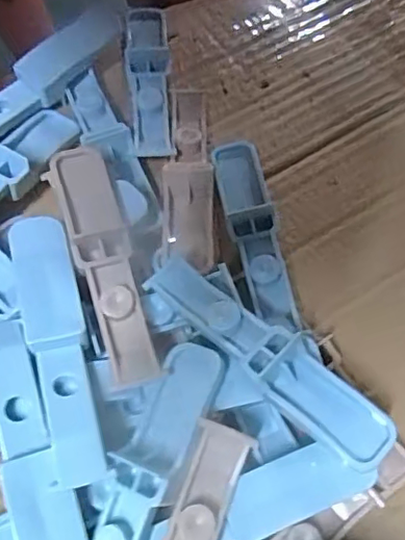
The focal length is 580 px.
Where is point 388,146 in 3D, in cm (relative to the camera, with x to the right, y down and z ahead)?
(8.9, -5.9, 28.1)

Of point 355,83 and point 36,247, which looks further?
point 355,83

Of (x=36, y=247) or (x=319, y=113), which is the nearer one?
(x=36, y=247)

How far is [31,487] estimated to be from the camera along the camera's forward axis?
6.91 inches

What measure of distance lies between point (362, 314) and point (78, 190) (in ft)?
0.408

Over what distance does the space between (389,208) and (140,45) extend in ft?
0.472

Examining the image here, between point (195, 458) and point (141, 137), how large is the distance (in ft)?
0.473

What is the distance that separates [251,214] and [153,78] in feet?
0.278

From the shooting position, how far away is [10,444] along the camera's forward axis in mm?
184

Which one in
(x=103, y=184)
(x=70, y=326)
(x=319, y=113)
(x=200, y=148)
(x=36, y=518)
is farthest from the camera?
(x=319, y=113)

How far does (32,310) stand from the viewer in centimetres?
19.9

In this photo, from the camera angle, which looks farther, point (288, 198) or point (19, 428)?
point (288, 198)

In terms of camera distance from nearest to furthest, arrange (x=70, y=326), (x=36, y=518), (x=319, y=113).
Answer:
(x=36, y=518)
(x=70, y=326)
(x=319, y=113)

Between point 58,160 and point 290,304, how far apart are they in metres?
0.108

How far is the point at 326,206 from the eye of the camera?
0.264 meters

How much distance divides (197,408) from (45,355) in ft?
0.180

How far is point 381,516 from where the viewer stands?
20.4 centimetres

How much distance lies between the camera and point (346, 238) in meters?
0.255

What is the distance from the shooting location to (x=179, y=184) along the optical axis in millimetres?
252

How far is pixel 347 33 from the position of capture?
0.314 m

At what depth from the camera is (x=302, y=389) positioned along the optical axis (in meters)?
0.196

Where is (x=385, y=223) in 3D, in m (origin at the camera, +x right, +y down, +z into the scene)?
(0.081, -0.021, 0.258)

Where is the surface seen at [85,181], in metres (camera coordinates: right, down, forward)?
(-0.046, -0.035, 0.230)
